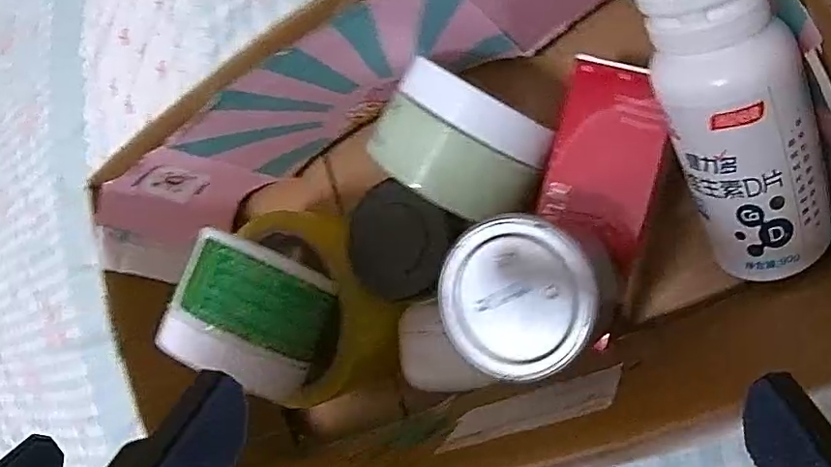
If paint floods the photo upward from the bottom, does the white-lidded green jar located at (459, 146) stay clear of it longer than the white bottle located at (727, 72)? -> no
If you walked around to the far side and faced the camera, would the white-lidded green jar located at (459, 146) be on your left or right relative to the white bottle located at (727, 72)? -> right
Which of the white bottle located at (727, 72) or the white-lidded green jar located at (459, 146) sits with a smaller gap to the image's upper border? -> the white bottle
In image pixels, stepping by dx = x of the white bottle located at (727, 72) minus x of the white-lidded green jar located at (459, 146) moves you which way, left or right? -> right
